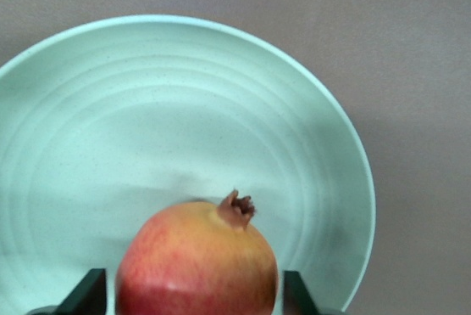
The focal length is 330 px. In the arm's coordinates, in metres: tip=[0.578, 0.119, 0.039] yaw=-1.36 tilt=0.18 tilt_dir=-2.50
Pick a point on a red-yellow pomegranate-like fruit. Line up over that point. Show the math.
Red-yellow pomegranate-like fruit: pixel (196, 282)
Going straight down, the gripper lands at: (197, 280)
Gap right in the image ≈ 0.000 m
Gap up in the image ≈ 0.023 m
Image right, in the arm's axes = (cos(yaw), sin(yaw)) = (cos(-1.36), sin(-1.36)) = (0.209, -0.978)
Image up, in the arm's axes = (-sin(yaw), cos(yaw)) = (0.978, 0.209)
Move = gap right × image right + gap up × image up = 0.000 × (0.209, -0.978) + 0.023 × (0.978, 0.209) = (0.022, 0.005) m
New position = tip + move = (0.578, 0.119) + (0.022, 0.005) = (0.600, 0.124) m
Length of the move = √(0.022² + 0.005²) = 0.023 m
Lined up to begin with (within 0.02 m)? 0.023 ≥ 0.02, so no
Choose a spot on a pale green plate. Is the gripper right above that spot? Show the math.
Pale green plate: pixel (125, 117)
Going straight down, the gripper lands at: (197, 280)
Gap right in the image ≈ -0.033 m
Gap up in the image ≈ 0.078 m
Image right, in the arm's axes = (cos(yaw), sin(yaw)) = (cos(-1.36), sin(-1.36)) = (0.209, -0.978)
Image up, in the arm's axes = (-sin(yaw), cos(yaw)) = (0.978, 0.209)
Move = gap right × image right + gap up × image up = -0.033 × (0.209, -0.978) + 0.078 × (0.978, 0.209) = (0.069, 0.049) m
New position = tip + move = (0.578, 0.119) + (0.069, 0.049) = (0.647, 0.168) m
Length of the move = √(0.069² + 0.049²) = 0.085 m
Lined up (within 0.02 m)? 0.085 ≥ 0.02, so no
